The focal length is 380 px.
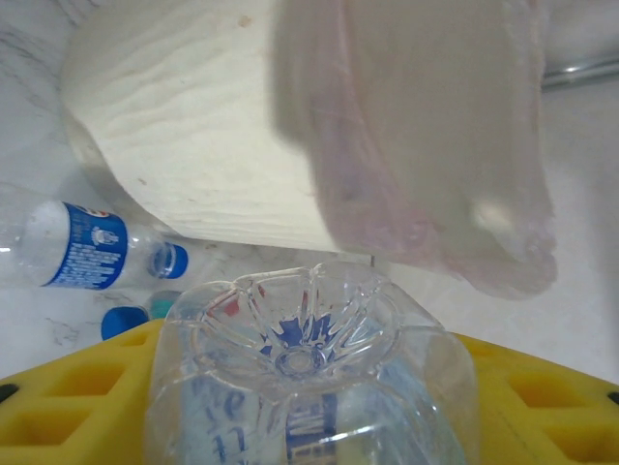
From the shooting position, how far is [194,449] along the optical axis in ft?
0.196

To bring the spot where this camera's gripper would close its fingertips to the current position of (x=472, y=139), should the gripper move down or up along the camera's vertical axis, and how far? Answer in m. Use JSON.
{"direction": "up", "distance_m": 0.059}

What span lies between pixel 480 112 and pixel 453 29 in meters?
0.026

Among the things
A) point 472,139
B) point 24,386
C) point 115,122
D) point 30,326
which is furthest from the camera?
point 30,326

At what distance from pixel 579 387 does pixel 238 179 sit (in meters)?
0.173

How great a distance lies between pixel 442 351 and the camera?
0.079 metres

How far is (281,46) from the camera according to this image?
150 millimetres

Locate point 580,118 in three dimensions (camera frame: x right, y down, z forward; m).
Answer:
(0.484, -0.199, 0.665)

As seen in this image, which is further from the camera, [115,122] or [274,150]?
[115,122]

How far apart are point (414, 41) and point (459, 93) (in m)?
0.022

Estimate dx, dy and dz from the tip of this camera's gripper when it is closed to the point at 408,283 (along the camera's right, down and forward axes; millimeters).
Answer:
(200, 75, 664)

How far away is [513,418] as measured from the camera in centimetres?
5.7

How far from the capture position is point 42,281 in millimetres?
226

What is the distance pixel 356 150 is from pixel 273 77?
47 millimetres

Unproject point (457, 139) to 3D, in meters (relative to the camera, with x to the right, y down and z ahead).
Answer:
(0.050, -0.030, 0.125)

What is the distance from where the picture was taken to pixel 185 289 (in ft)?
1.226

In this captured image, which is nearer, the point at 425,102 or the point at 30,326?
the point at 425,102

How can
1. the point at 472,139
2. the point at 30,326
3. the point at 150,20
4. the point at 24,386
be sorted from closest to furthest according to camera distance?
the point at 24,386 < the point at 472,139 < the point at 150,20 < the point at 30,326

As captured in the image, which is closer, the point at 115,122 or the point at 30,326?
the point at 115,122

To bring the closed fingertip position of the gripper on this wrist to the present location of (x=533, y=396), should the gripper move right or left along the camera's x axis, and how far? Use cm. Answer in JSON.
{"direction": "right", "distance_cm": 3.8}

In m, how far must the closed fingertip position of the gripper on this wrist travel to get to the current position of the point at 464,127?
0.085

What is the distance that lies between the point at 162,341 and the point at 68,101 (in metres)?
0.269

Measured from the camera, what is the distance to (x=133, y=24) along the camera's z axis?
21.7cm

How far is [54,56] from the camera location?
0.907ft

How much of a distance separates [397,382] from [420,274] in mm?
719

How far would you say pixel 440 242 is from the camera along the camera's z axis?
0.541 feet

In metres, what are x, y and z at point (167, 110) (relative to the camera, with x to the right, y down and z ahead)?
(-0.077, -0.065, 0.206)
